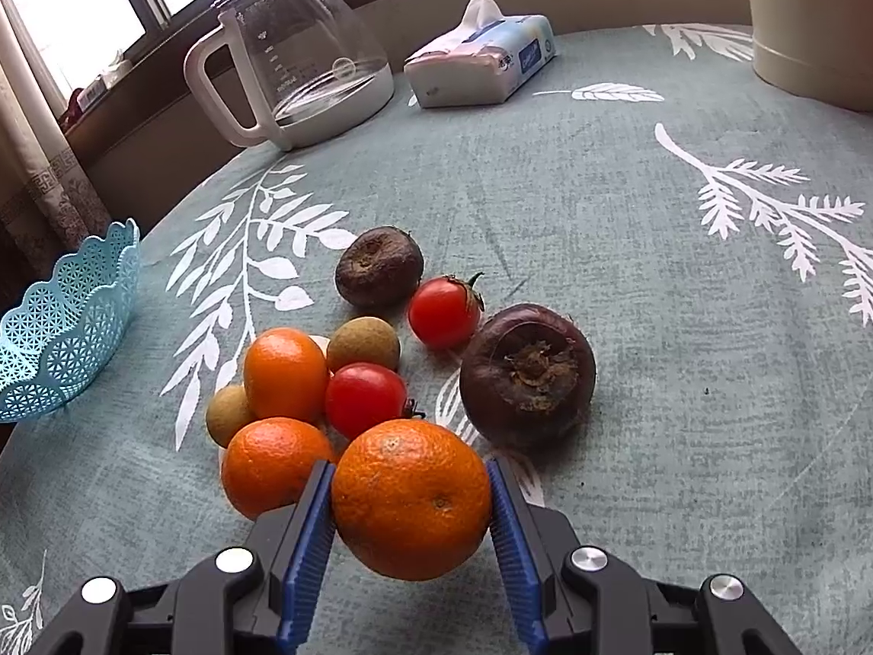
Work out whether the cherry tomato at (443, 311) or the dark fruit at (528, 375) is the more distant one.
the cherry tomato
How about the dark fruit at (528, 375), does it exceed 4 in across? Write 1 for yes and 0 for no.
0
Give your best guess for how wide the cherry tomato at (443, 311) is.
1.1 in
